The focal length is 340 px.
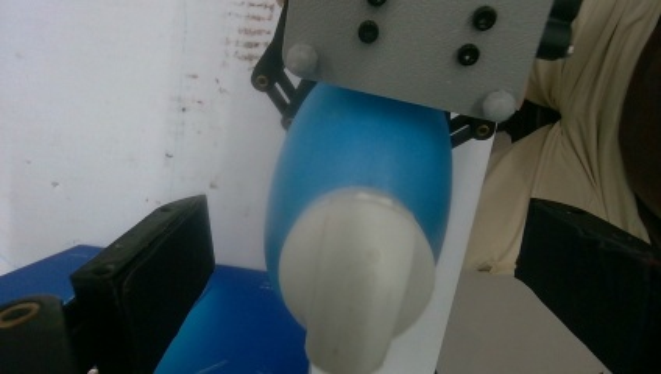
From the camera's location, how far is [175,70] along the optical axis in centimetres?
31.4

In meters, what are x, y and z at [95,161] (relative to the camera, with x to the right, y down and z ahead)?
(-0.227, -0.025, 0.325)

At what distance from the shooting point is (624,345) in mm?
65

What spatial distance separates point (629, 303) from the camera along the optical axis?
0.063 meters

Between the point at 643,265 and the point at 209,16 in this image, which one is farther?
the point at 209,16

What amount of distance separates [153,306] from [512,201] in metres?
0.477

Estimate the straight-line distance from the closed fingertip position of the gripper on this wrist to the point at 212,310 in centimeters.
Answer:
20.5

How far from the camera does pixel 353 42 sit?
85 mm

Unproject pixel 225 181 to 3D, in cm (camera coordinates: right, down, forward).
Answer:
(-10.3, -0.6, 32.8)

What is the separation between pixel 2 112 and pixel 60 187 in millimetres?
85

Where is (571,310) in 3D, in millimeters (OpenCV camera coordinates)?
(55, 28, 77)

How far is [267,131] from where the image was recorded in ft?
1.057

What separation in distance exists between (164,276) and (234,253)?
0.276 metres

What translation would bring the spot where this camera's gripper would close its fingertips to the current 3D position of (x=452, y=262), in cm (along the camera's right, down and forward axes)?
(11.4, 6.9, 22.9)

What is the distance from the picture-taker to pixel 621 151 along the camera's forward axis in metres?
0.430

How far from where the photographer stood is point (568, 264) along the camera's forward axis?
0.255 ft

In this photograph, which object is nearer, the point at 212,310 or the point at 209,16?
the point at 212,310

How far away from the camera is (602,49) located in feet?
1.391

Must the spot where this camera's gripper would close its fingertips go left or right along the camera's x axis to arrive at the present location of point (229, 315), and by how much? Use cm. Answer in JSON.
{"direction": "left", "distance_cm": 8.8}

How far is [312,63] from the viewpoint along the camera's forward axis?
0.088m

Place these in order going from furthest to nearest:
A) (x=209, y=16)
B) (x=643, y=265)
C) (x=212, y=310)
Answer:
(x=209, y=16) → (x=212, y=310) → (x=643, y=265)

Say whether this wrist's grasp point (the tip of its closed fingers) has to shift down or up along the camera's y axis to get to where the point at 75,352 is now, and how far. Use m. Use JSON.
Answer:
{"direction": "down", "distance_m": 0.019}

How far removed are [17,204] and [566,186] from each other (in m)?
0.631

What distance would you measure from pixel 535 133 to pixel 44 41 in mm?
591

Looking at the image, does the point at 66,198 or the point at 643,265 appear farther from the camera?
the point at 66,198

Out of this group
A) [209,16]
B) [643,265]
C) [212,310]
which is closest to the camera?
[643,265]

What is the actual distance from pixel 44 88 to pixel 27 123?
3.9 centimetres
